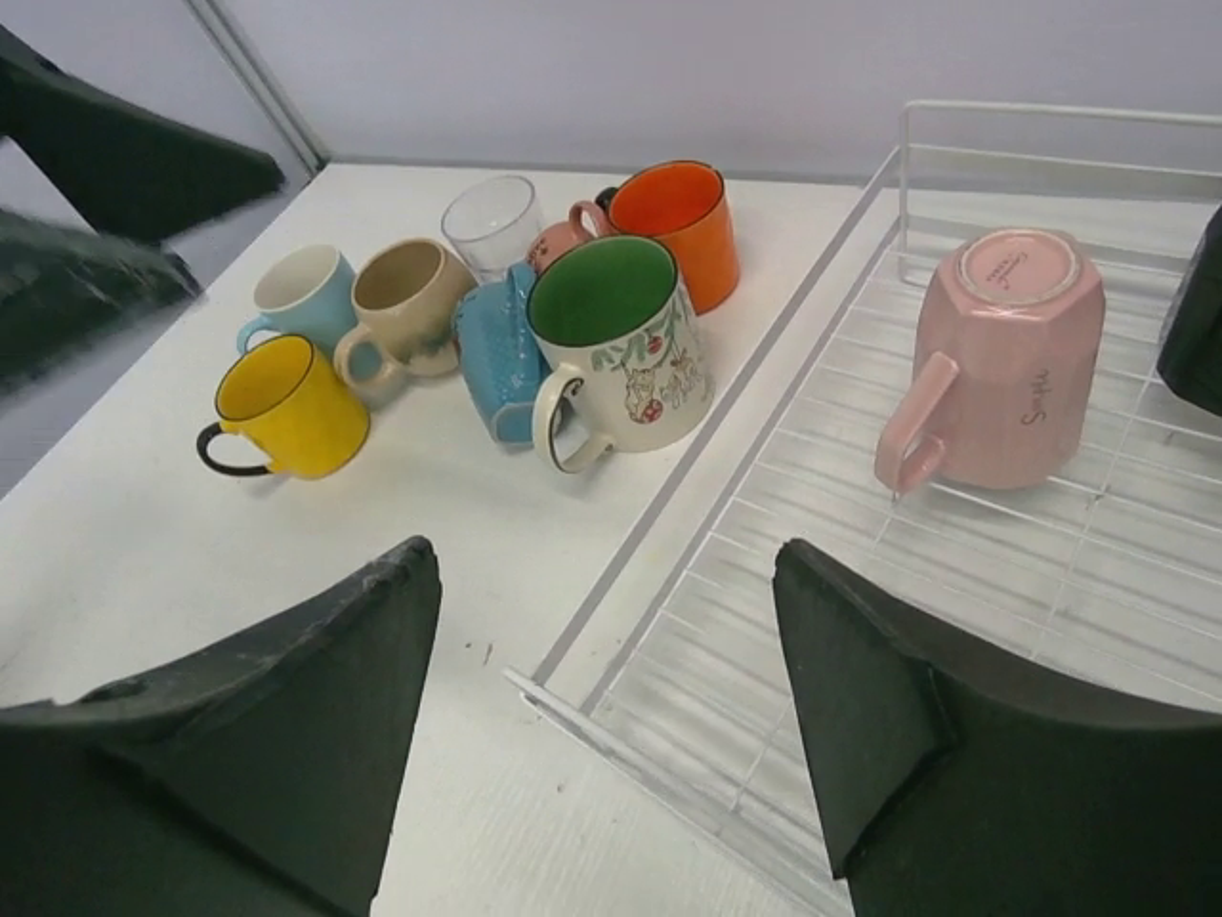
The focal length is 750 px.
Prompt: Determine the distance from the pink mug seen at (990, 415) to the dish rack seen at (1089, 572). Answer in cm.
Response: 12.0 cm

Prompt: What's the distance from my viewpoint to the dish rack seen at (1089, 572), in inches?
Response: 15.1 in

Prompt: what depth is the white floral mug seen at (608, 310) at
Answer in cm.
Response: 52.2 cm

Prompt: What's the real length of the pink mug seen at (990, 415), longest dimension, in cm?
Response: 12.3 cm

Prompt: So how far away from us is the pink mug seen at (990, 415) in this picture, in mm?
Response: 335 mm

